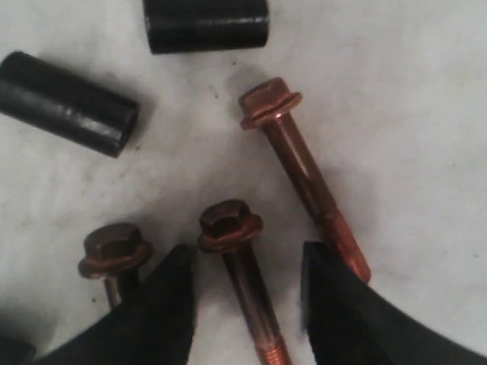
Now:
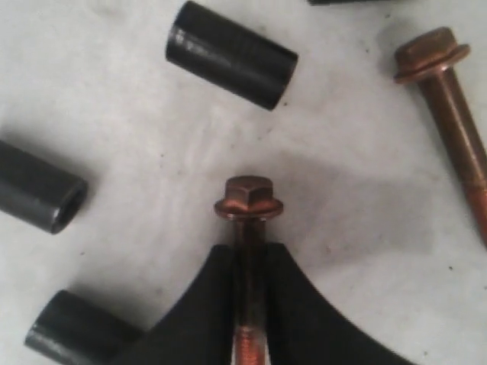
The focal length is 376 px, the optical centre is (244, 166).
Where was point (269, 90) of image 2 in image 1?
[108, 138]
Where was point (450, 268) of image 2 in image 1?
hidden
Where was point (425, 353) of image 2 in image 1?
out of view
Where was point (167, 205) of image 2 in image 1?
[13, 258]
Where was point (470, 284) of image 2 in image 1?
hidden
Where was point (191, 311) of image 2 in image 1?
on the gripper
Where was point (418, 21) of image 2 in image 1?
[263, 68]
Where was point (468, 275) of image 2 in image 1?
hidden
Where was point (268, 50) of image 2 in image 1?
[105, 99]
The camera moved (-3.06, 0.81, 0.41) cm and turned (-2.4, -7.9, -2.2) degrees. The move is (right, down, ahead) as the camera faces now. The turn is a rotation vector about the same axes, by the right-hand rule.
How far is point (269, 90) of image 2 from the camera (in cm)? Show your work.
In image 1: (108, 138)
Lens distortion: small
Corrected for the turn = (108, 138) rotated by (2.4, 7.9, 2.2) degrees = (165, 119)
Shift in x = 165 - 269 = -104 px
Pixels from centre = 165 - 244 = -79 px
Depth = (focal length * move right - pixels from centre * move ahead) / shift = (376 * (-3.06) - (-79) * 0.41) / (-104) = (-1150.56 - (-32.39)) / (-104) = -1118.17 / (-104) = 10.8 cm
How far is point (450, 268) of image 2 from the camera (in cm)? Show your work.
In image 1: hidden, so can't triangulate
Depth by eye ~ 13.4 cm
